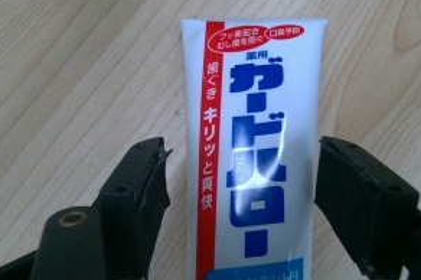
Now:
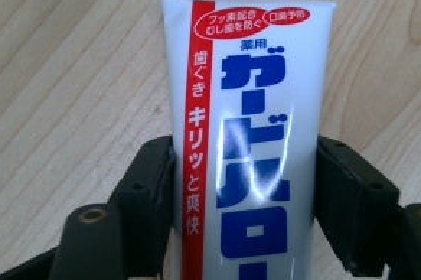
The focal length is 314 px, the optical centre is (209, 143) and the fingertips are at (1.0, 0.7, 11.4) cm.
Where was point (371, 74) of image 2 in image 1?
[361, 79]
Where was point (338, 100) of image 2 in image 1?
[332, 102]
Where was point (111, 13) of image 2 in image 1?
[139, 33]
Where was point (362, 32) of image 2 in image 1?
[353, 44]
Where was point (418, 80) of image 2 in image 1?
[404, 83]
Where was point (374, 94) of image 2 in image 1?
[364, 96]
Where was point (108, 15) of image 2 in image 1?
[136, 35]
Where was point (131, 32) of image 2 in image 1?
[155, 48]
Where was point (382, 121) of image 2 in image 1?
[372, 120]
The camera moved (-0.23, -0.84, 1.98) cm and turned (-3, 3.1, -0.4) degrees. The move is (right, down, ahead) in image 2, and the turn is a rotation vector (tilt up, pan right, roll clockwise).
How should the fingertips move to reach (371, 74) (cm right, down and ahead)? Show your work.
Match in image 1: (361, 79)
Lens distortion: small
With the camera's turn undone = (361, 79) rotated by (3, -3.1, 0.4) degrees = (343, 64)
Parallax in x = 343 - 371 = -28 px
Pixels from centre = 343 - 209 = 134 px
Depth = (focal length * move right - pixels from centre * move ahead) / parallax = (314 * (-0.23) - 134 * 1.98) / (-28) = (-72.22 - 265.32) / (-28) = -337.54 / (-28) = 12.1 cm
Right of the camera = (x - centre x) * depth / focal length = (371 - 209) * 12.1 / 314 = 6.2 cm
Down from the camera = (y - centre y) * depth / focal length = (74 - 143) * 12.1 / 314 = -2.7 cm
Offset = (right, down, depth) - fingertips = (6.2, -2.7, 12.1) - (1.0, 0.7, 11.4) = (5.2, -3.4, 0.7) cm
Between the fingers? no
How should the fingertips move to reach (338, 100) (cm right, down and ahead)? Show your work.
Match in image 1: (332, 102)
Lens distortion: small
With the camera's turn undone = (332, 102) rotated by (3, -3.1, 0.4) degrees = (314, 87)
Parallax in x = 314 - 338 = -24 px
Pixels from centre = 314 - 209 = 105 px
Depth = (focal length * move right - pixels from centre * move ahead) / parallax = (314 * (-0.23) - 105 * 1.98) / (-24) = (-72.22 - 207.9) / (-24) = -280.12 / (-24) = 11.7 cm
Right of the camera = (x - centre x) * depth / focal length = (338 - 209) * 11.7 / 314 = 4.8 cm
Down from the camera = (y - centre y) * depth / focal length = (100 - 143) * 11.7 / 314 = -1.6 cm
Offset = (right, down, depth) - fingertips = (4.8, -1.6, 11.7) - (1.0, 0.7, 11.4) = (3.8, -2.3, 0.3) cm
Between the fingers? no
